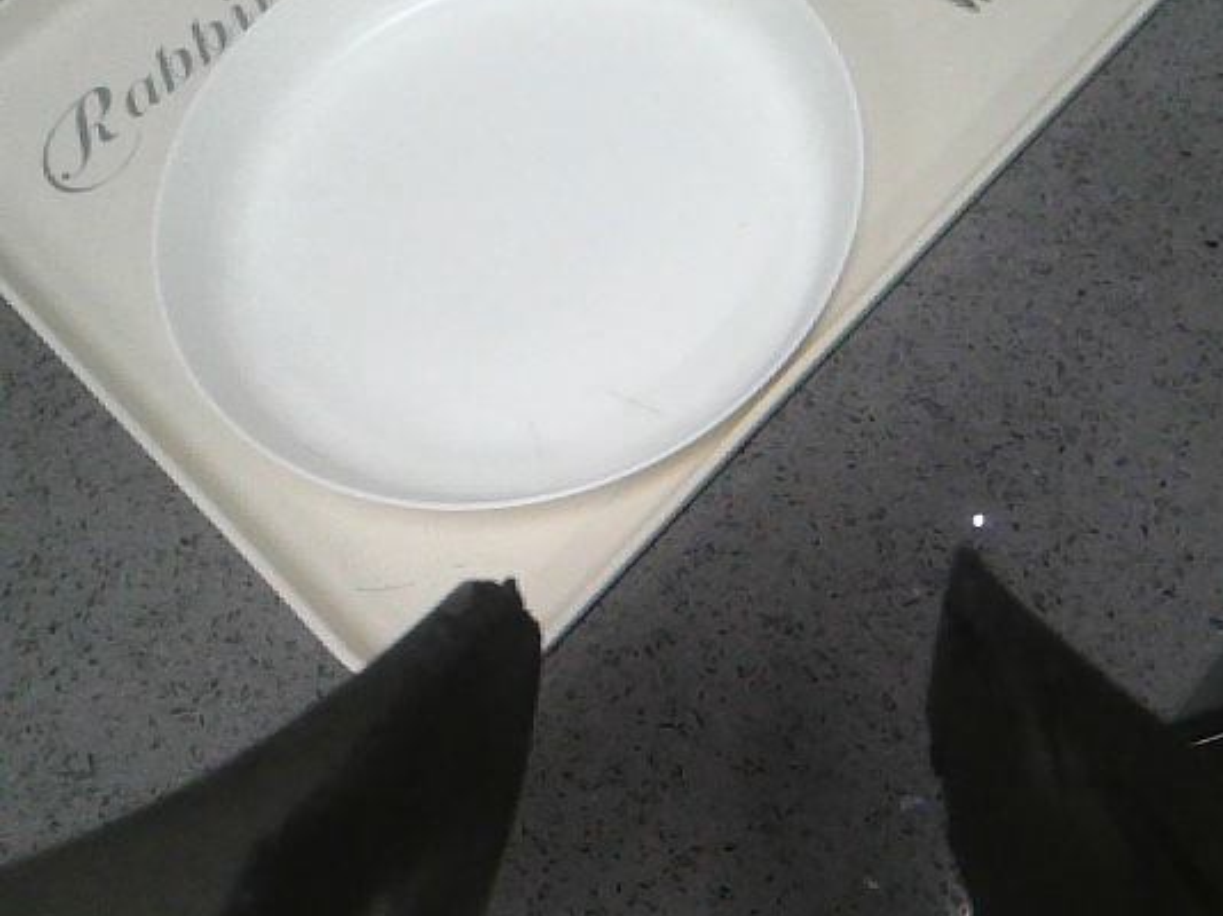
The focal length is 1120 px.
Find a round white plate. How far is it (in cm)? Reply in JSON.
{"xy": [511, 200], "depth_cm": 30.7}
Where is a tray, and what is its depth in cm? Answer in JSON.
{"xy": [115, 35], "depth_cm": 34.7}
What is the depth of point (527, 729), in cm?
11.6
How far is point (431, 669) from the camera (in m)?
0.094
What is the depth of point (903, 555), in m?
0.262
